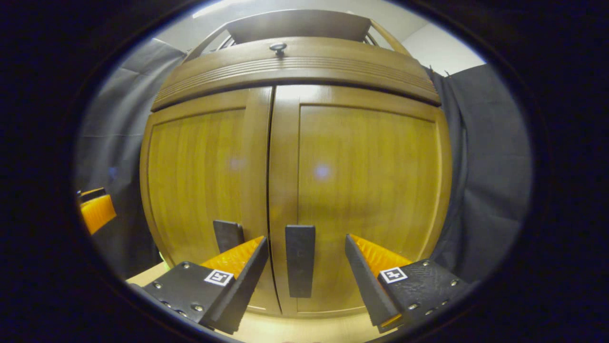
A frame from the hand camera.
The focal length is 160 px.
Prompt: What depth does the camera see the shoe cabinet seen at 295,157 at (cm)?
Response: 16.8cm

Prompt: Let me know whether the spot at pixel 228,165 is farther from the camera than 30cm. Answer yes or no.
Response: no

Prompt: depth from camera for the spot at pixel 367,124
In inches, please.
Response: 6.6in

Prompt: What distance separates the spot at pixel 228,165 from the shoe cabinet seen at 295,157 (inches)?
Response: 3.3in

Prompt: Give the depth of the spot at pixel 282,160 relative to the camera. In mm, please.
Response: 168mm

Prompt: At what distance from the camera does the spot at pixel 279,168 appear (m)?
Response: 0.168m

